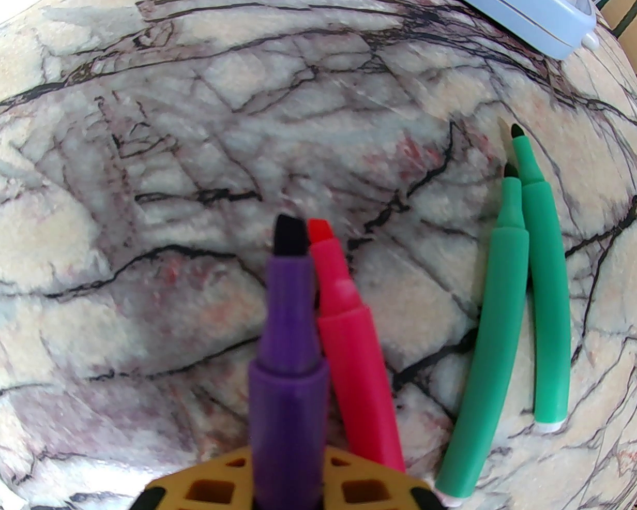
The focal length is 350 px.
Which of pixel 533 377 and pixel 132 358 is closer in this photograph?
pixel 132 358

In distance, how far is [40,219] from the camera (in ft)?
0.281

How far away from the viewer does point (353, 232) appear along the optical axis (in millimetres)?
104

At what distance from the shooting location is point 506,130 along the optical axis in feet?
0.395

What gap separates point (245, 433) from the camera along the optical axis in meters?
0.092

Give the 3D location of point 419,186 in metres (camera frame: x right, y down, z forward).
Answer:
(0.033, -0.022, 0.109)

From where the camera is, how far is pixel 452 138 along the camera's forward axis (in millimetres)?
114

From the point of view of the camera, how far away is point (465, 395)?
100mm

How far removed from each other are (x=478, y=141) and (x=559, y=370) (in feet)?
0.300

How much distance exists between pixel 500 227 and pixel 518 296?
24 mm

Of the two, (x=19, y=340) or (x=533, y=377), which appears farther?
(x=533, y=377)

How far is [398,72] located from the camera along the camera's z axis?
11.3 centimetres

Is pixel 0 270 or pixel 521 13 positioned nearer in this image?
pixel 0 270

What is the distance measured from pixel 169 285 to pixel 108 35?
10.4 cm

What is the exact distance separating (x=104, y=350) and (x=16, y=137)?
0.291 ft

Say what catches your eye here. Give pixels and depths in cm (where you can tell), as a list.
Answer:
- pink marker [354,354]: 8.6 cm
- uncapped purple marker [289,354]

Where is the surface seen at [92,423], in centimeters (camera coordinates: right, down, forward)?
(-7.1, 5.4, 8.3)

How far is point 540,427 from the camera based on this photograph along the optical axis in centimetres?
11.1
